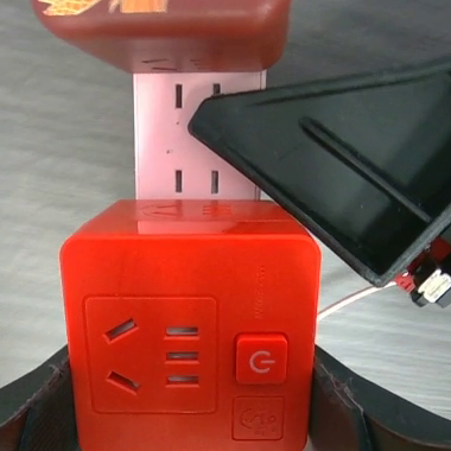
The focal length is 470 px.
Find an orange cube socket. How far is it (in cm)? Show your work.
Location: (190, 296)
Edge pixels: (67, 329), (315, 329)
Size in the image = 315 − 67 = 248 px
True size ≈ 5.6 cm
Depth = focal length × true size ÷ size in the image = 470 × 5.6 ÷ 248 = 10.6 cm
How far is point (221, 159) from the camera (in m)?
0.158
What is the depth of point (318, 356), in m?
0.119
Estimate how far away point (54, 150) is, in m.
0.197
